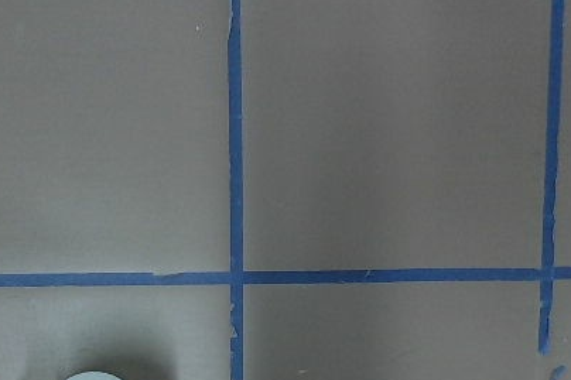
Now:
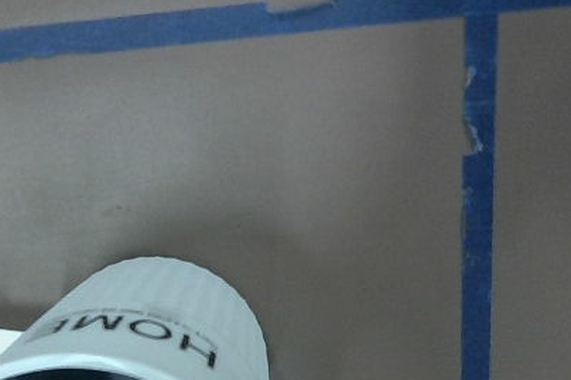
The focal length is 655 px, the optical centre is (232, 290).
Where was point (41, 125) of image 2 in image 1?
[54, 312]
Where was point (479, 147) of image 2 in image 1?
[236, 334]
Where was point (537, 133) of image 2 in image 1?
[260, 330]
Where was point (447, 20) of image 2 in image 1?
[223, 285]
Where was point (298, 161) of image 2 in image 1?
[162, 335]
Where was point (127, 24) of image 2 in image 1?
[95, 276]
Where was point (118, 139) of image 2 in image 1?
[86, 320]
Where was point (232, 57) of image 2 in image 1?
[137, 292]
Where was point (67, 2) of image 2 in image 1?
[71, 265]
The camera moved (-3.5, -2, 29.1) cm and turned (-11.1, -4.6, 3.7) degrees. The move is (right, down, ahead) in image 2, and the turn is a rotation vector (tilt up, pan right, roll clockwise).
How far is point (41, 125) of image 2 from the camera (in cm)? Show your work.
Same point in image 1: (54, 312)
Lens distortion: small
Without the rotation = (54, 312) rotated by (11.1, 4.6, -3.7) degrees = (106, 195)
Shift in y = 195 − 125 = 70 px
Pixels from centre = 195 − 290 = -95 px
Depth = (focal length × move down − pixels from centre × move ahead) ÷ shift = (655 × (-2) − (-95) × 29.1) ÷ 70 = (-1310 − (-2764.5)) ÷ 70 = 1454.5 ÷ 70 = 20.8 cm
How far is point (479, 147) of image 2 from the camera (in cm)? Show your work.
Same point in image 1: (236, 334)
Lens distortion: small
Without the rotation = (236, 334) rotated by (11.1, 4.6, -3.7) degrees = (288, 204)
Shift in x = 288 − 479 = -191 px
Pixels from centre = 288 − 232 = 56 px
Depth = (focal length × move right − pixels from centre × move ahead) ÷ shift = (655 × (-3.5) − 56 × 29.1) ÷ (-191) = (-2292.5 − 1629.6) ÷ (-191) = -3922.1 ÷ (-191) = 20.5 cm
